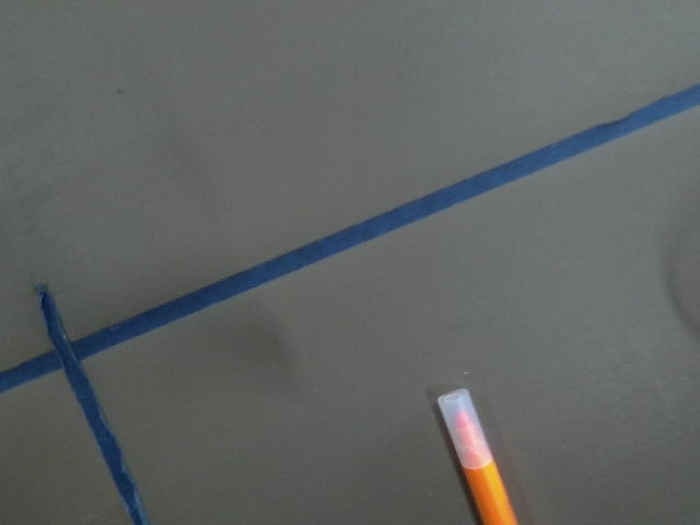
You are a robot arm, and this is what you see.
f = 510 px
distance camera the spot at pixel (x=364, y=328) Its depth is about 25.8cm.
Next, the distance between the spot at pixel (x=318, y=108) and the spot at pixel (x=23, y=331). The distance is about 18.5cm.
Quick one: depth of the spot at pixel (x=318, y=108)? The camera is 25.4cm from the spot at pixel (x=318, y=108).
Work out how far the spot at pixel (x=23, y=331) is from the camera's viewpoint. The camera is 25.4cm from the spot at pixel (x=23, y=331).
